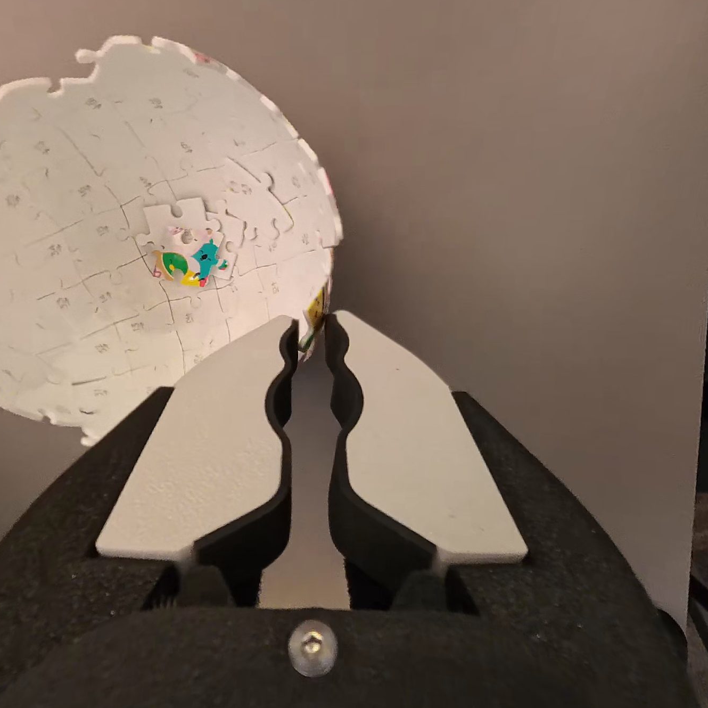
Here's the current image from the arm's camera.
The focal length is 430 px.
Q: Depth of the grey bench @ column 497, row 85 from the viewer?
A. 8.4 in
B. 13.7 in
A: A
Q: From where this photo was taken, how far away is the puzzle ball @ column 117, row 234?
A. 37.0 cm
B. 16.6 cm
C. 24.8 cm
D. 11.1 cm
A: B
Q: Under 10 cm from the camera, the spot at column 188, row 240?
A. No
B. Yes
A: A
